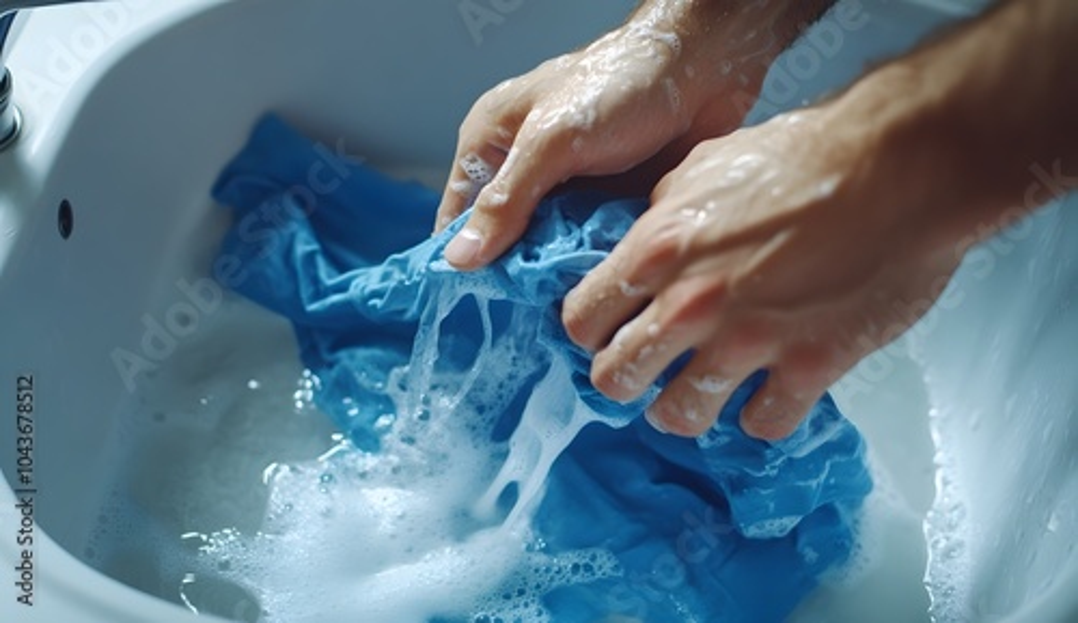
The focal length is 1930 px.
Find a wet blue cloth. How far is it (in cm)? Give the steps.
Location: (602, 479)
Edge pixels: (227, 169), (816, 576)
Size in the image = sqrt((816 - 227)^2 + (576 - 169)^2) = 716 px
Physical size ≈ 36.0 cm
Distance = focal length * physical size / size in the image = 1930 * 36.0 / 716 = 97.0 cm
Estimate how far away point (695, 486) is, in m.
0.976
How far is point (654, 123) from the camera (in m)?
0.917
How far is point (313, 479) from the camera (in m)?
1.028
